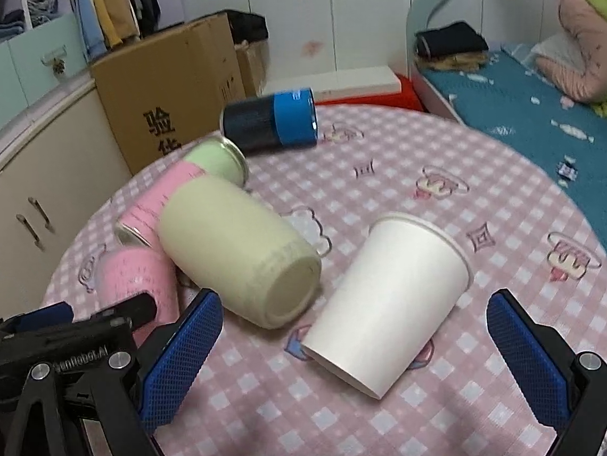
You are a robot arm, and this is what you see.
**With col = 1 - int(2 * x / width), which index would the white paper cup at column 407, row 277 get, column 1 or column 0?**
Column 0

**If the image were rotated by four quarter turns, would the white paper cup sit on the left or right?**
Right

